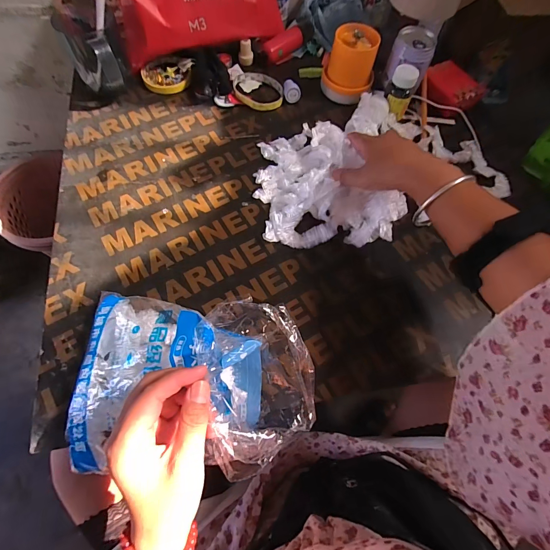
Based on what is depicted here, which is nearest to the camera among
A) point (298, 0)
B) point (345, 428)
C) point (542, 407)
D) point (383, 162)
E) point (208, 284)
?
point (542, 407)

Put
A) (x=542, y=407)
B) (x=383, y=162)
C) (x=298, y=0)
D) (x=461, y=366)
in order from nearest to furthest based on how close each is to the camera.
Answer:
(x=542, y=407), (x=461, y=366), (x=383, y=162), (x=298, y=0)

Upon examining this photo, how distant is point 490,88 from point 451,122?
22.3 cm

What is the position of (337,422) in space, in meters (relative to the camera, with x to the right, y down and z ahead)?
(0.162, 0.383, 0.842)

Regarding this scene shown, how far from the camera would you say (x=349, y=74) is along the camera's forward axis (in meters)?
0.52

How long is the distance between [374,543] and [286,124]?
0.53m

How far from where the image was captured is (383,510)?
367 millimetres

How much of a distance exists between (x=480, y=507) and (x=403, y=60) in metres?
0.57

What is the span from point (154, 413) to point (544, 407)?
0.925ft

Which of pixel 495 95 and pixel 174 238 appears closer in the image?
pixel 174 238

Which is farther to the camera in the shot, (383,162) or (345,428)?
(345,428)

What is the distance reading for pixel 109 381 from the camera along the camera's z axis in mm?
306

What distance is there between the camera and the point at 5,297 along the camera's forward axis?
929 mm

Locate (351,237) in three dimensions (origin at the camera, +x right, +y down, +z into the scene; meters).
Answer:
(0.102, -0.050, 0.432)

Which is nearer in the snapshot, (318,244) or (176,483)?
(176,483)

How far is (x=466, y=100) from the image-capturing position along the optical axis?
534mm

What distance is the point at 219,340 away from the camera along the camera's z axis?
0.29m

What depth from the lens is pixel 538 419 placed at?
23.3 centimetres

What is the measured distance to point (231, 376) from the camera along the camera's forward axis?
35.1cm

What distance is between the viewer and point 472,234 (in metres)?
0.30

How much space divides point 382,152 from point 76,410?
1.370 ft

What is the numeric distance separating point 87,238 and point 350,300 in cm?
35.0

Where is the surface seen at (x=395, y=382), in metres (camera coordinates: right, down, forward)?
(0.137, 0.122, 0.367)
